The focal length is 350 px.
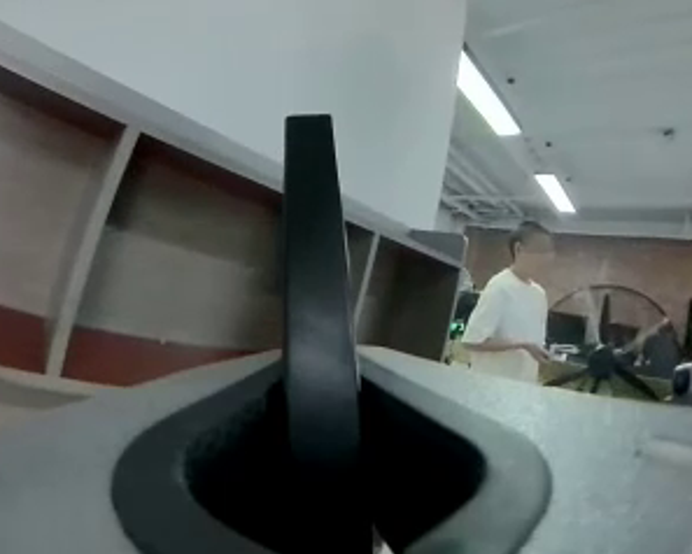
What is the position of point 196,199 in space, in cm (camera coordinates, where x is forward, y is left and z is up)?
(40.3, 18.4, 9.0)

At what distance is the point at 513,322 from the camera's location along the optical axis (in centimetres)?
148.4

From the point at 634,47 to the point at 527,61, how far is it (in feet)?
2.516

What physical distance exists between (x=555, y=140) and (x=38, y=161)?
398.9cm

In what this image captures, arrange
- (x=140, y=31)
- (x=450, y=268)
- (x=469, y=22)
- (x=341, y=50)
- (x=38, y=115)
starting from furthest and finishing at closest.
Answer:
1. (x=469, y=22)
2. (x=450, y=268)
3. (x=341, y=50)
4. (x=140, y=31)
5. (x=38, y=115)

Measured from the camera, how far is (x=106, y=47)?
276 millimetres

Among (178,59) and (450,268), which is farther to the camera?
(450,268)

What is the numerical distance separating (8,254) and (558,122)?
3704 millimetres

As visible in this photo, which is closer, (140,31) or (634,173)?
(140,31)

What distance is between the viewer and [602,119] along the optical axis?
8.424 ft

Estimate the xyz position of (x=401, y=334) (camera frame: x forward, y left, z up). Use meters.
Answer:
(0.689, -0.106, -0.110)

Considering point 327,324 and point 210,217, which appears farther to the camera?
point 210,217

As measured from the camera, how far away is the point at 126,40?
0.947ft

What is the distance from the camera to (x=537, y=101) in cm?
256.8

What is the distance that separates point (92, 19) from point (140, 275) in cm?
29.9

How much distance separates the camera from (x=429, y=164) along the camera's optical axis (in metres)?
0.743

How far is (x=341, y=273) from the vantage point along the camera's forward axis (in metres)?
0.091

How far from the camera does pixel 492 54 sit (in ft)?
6.969

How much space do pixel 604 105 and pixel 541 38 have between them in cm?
102.5

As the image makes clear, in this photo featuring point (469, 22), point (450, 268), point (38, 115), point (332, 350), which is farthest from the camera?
point (469, 22)

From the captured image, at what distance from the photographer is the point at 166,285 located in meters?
0.400

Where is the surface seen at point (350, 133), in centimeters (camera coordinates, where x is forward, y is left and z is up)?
(55.8, -1.0, 24.0)

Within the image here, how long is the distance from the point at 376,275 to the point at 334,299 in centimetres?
57.9
